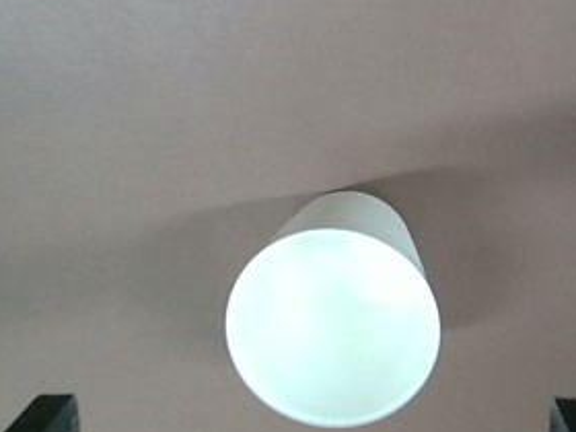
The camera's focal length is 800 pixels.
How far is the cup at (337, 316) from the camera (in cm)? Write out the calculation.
Physical size ≈ 7.6 cm
Endpoints: (268, 247), (415, 394)
Size in pixels = √((415 - 268)² + (394 - 247)²) = 208 px
Distance = focal length × physical size / size in pixels = 800 × 7.6 / 208 = 29.2 cm
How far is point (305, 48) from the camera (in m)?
0.34
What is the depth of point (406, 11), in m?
0.34
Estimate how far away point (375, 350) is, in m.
0.29
